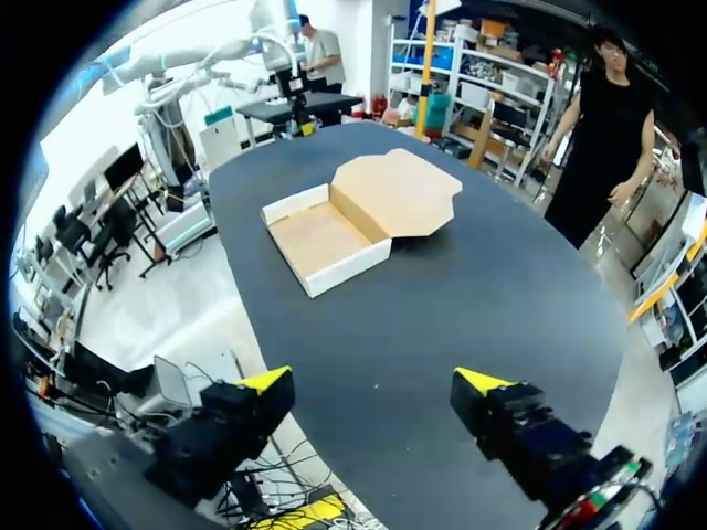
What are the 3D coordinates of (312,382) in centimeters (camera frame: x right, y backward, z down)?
(-7.1, -26.1, 12.2)

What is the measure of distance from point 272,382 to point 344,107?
1.67m

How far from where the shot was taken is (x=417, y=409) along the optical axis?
0.801 ft

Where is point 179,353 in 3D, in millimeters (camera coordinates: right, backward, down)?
(-1094, -952, 406)

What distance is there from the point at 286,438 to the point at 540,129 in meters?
3.19

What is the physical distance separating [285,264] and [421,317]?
0.23m

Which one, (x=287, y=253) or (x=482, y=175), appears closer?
(x=287, y=253)

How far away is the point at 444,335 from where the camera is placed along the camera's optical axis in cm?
30.1

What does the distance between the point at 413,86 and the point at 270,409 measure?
11.722ft

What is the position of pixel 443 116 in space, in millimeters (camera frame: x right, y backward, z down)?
(935, -2265, -2114)

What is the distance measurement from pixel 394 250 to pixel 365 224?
0.220 feet

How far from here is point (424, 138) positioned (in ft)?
7.66

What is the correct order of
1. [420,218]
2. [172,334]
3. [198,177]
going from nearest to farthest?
[420,218], [172,334], [198,177]

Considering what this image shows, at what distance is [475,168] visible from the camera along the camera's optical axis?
2.15 metres

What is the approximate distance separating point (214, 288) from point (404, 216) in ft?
4.43

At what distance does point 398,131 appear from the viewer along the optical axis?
75.8 centimetres

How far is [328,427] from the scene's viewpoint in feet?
0.75

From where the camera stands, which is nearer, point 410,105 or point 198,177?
point 198,177

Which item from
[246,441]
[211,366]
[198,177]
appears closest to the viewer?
[246,441]

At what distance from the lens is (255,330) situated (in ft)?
0.97

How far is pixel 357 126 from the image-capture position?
0.79 meters

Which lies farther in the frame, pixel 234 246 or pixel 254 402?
pixel 234 246

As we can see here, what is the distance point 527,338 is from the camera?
29.5 cm
